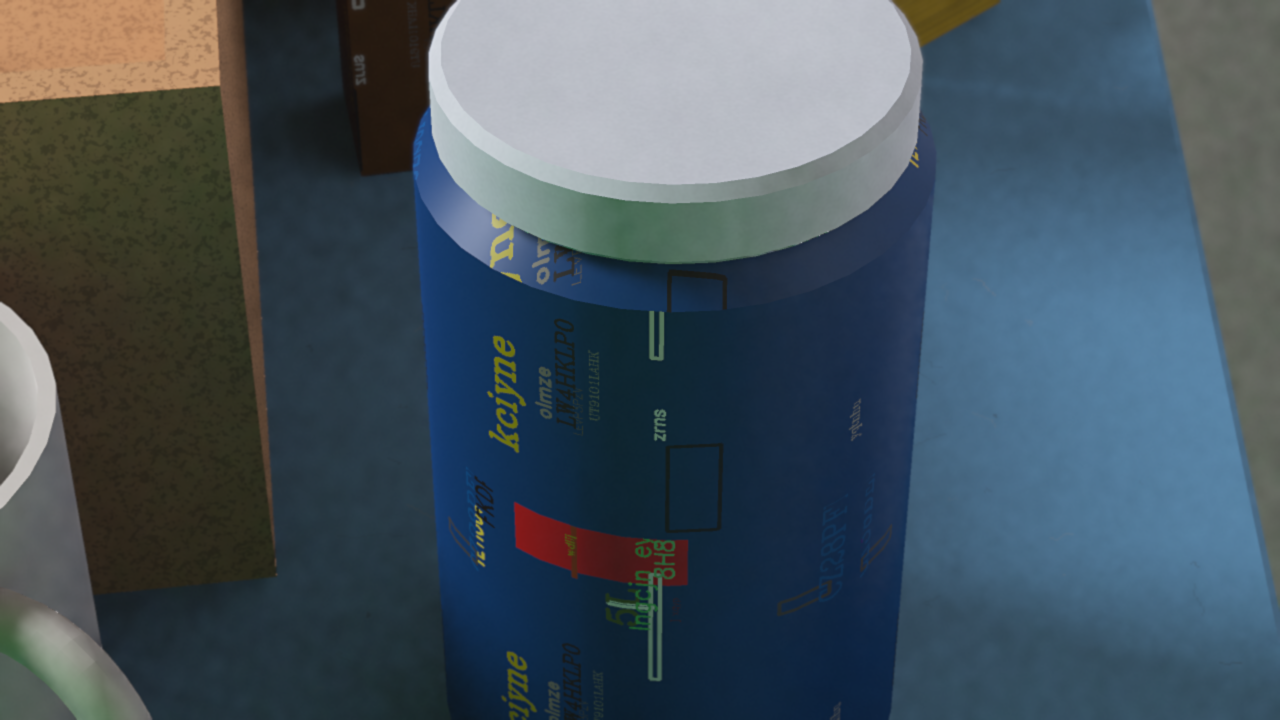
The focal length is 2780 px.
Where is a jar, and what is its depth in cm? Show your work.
Location: (672, 353)
Opposite edges: (425, 359), (919, 359)
Size in the image = 919 - 425 = 494 px
Physical size: about 8.2 cm
Depth = focal length * physical size / size in the image = 2780 * 8.2 / 494 = 46.1 cm
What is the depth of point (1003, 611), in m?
0.557
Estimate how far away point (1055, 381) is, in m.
0.612
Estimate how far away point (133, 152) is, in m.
0.495
